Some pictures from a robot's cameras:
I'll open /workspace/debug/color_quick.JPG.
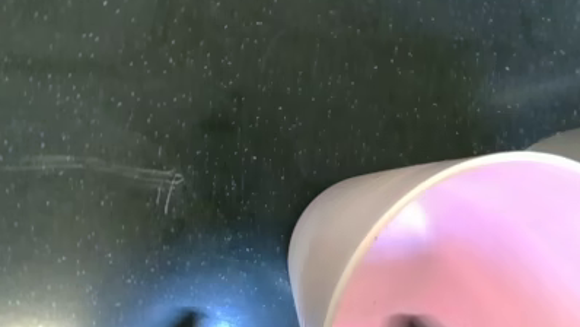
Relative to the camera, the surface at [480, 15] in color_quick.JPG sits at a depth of 7 inches.
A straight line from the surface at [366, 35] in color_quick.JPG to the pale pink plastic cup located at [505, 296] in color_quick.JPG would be 4 inches long.
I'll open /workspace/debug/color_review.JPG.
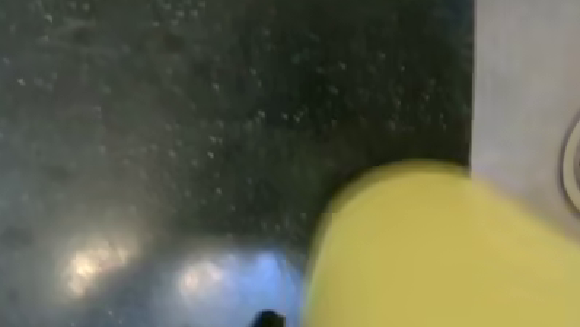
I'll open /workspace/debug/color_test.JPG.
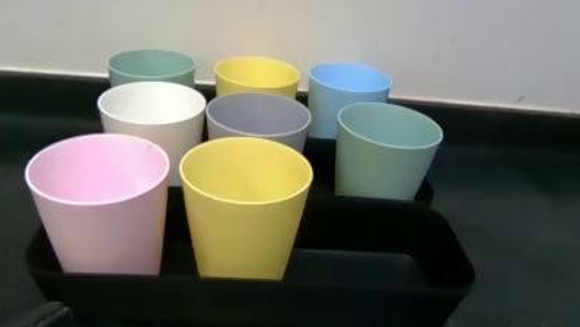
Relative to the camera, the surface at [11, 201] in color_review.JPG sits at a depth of 5 inches.
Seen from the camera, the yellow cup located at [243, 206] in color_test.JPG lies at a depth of 9 inches.
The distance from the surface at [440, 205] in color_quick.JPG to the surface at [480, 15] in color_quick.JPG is 3 inches.
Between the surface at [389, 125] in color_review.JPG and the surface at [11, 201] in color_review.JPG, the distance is 4 inches.
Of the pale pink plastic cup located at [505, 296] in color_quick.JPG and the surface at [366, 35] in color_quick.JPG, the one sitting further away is the surface at [366, 35] in color_quick.JPG.
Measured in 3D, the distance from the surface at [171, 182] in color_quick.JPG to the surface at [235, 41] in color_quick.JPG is 2 inches.
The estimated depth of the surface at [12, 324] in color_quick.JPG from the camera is 6 inches.
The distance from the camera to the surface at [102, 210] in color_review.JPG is 5 inches.
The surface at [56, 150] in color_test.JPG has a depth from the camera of 10 inches.
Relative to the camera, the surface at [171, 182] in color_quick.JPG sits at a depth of 6 inches.
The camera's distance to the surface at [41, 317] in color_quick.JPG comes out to 6 inches.
